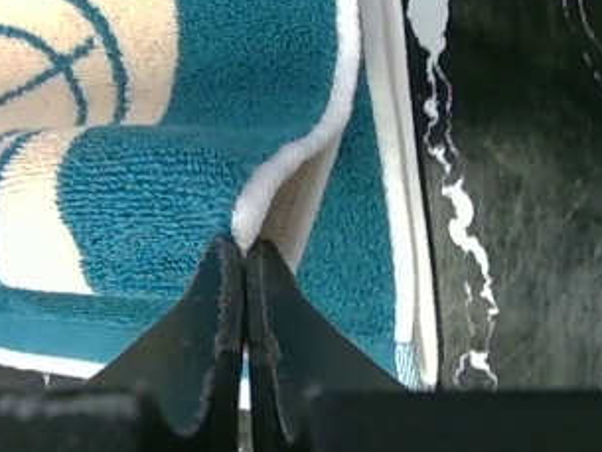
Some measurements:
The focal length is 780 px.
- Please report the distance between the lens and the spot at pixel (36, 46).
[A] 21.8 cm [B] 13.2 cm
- A
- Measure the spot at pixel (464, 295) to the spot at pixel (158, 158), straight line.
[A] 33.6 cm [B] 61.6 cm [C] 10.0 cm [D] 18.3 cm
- C
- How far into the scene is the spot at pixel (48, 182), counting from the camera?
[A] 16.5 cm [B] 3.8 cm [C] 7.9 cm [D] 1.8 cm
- A
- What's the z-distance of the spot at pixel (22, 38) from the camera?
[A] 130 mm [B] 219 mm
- B
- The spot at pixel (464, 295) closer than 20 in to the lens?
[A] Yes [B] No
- A
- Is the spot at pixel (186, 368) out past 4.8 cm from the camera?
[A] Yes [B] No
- A
